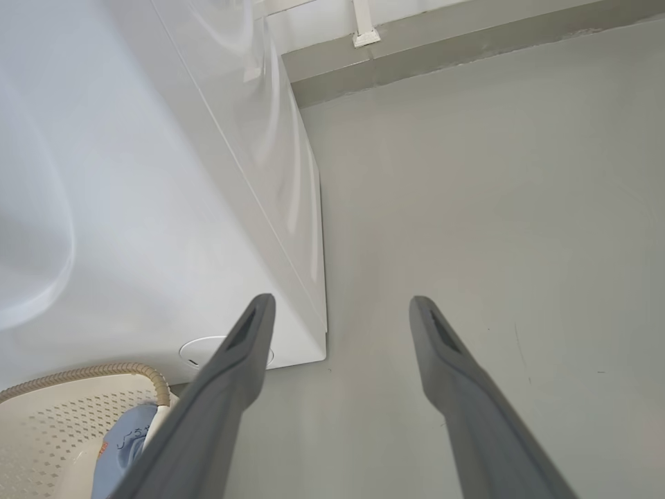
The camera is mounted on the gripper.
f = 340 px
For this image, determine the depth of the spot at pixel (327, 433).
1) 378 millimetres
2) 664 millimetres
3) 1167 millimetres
1) 378 millimetres
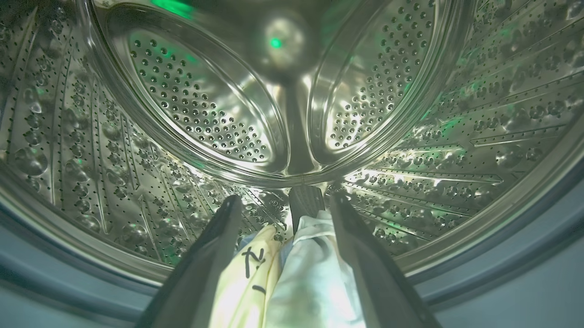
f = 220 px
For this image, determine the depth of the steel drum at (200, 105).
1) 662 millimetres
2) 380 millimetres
2) 380 millimetres
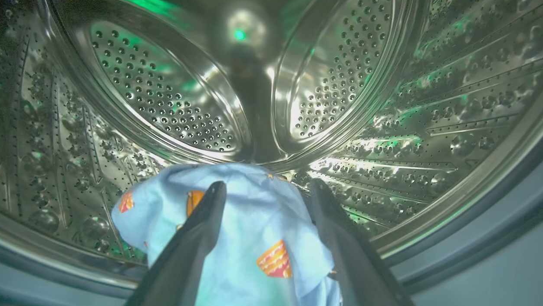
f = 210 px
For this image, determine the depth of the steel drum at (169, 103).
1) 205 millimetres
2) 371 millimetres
2) 371 millimetres
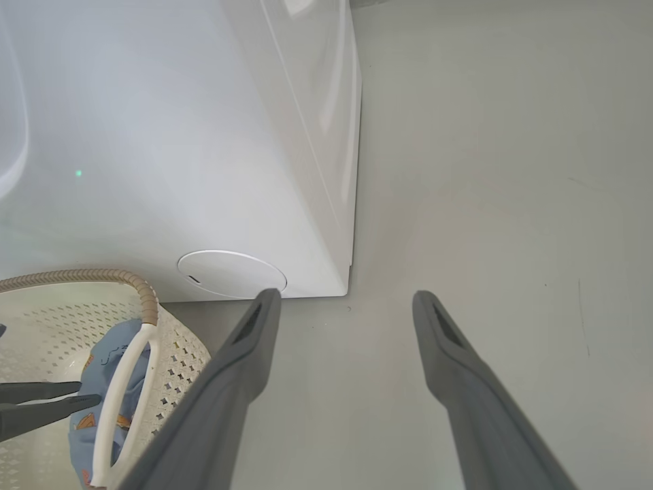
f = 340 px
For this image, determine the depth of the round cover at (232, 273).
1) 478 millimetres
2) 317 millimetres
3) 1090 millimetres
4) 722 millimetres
2) 317 millimetres
